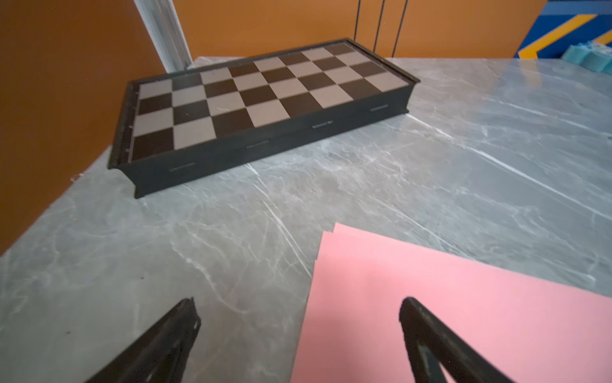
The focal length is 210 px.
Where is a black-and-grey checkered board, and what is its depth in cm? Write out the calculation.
Position in the image: (194, 108)
Opposite edges: (133, 123), (373, 61)
Apparent size = sqrt((373 - 133)^2 + (123 - 61)^2) = 248 px
Actual size: about 28.3 cm
Depth = focal length * actual size / apparent size = 210 * 28.3 / 248 = 24.0 cm
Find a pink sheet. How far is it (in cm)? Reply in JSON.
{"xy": [536, 325], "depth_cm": 12.7}
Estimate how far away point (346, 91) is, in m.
0.234
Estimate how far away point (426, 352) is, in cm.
8.2
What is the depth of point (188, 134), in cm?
19.5
